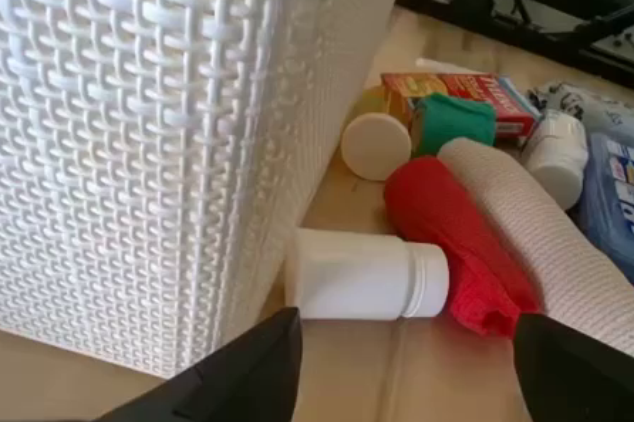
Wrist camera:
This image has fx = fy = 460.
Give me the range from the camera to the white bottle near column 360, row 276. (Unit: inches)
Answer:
7.9 in
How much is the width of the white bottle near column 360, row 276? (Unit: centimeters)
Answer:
3.8 cm
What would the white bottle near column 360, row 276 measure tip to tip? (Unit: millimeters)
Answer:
74 mm
